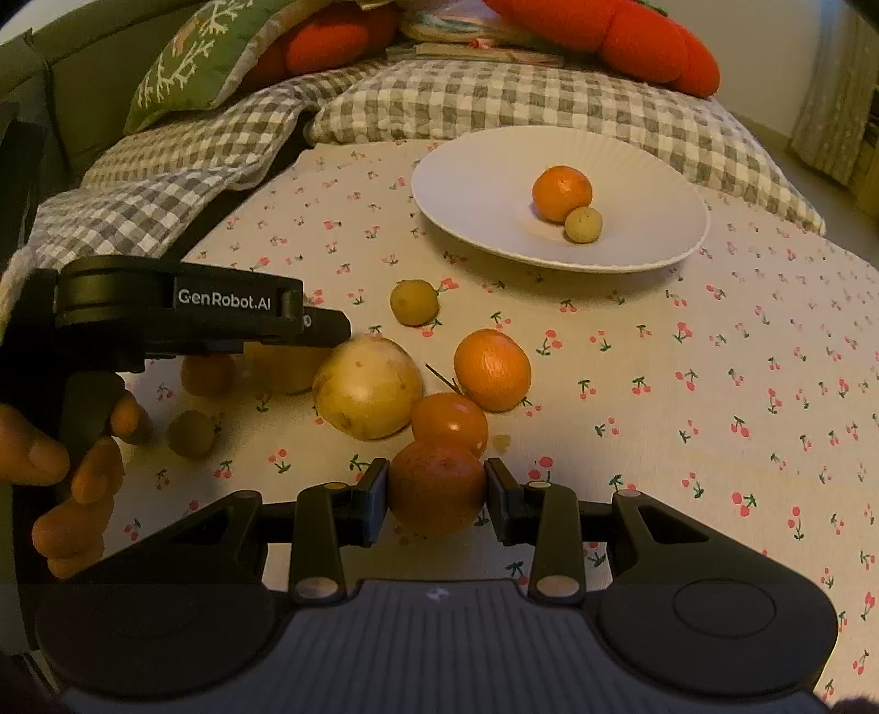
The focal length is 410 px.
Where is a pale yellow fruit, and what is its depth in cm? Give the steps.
Position in the image: (367, 388)
Edge pixels: (345, 432), (391, 341)
Size in pixels = sqrt((391 - 345)^2 + (432 - 341)^2) = 102 px
True size: about 4.7 cm
Depth = focal length * true size / size in pixels = 410 * 4.7 / 102 = 18.9 cm
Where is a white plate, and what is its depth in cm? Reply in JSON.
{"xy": [471, 187], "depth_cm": 28.7}
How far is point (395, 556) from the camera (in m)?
0.16
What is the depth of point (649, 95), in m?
0.33
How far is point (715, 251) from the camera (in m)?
0.27
